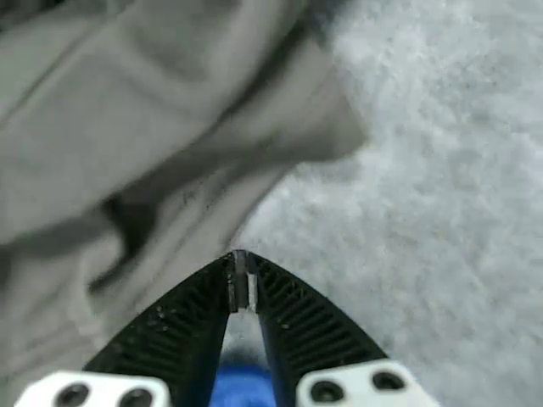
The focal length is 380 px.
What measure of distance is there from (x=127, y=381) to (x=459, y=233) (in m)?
0.11

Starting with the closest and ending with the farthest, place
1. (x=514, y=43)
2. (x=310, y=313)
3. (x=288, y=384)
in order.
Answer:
(x=288, y=384) → (x=310, y=313) → (x=514, y=43)

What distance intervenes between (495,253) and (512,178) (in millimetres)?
25

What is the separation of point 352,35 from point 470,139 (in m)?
0.05

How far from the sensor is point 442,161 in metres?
0.12

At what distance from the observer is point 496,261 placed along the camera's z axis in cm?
12.9

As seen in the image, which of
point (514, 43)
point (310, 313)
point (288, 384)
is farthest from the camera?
point (514, 43)

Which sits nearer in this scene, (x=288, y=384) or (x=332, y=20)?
(x=288, y=384)

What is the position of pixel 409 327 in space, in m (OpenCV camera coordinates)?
(0.051, 0.044, 0.133)

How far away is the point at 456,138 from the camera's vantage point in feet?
0.41

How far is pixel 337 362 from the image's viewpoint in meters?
0.08

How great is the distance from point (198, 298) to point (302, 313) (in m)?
0.03

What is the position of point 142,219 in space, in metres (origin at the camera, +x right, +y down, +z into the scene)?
(-0.040, 0.007, 0.129)

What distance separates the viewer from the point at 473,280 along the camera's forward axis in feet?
0.43

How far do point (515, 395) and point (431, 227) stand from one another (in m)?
0.07

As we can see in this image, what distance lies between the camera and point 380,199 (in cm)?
12.7

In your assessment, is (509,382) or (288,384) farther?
(509,382)

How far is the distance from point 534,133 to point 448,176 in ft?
0.10

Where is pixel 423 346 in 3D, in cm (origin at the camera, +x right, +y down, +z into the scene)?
(5.6, 5.1, 13.4)

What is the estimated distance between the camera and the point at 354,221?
0.13 metres

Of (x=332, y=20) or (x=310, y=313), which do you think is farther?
(x=332, y=20)

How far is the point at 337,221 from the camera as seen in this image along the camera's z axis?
12.9cm

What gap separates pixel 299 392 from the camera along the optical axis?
0.07 meters
